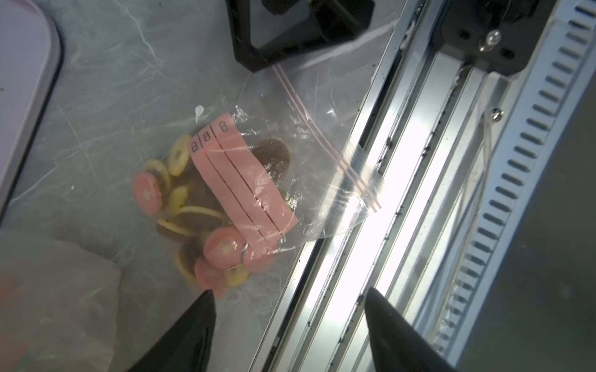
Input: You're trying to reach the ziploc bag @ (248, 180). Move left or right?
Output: left
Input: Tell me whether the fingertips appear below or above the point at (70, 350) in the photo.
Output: above
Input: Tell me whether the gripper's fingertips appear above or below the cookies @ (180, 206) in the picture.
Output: below
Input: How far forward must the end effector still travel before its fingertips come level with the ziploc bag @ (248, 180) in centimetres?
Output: approximately 6.0cm
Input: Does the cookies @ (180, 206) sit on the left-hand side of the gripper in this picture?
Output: yep
